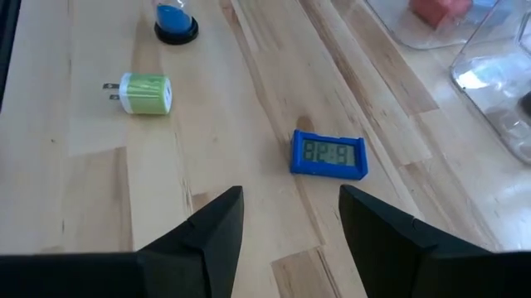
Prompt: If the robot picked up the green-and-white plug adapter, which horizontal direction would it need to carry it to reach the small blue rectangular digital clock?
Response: right

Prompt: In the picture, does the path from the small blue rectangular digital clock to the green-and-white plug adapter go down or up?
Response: up

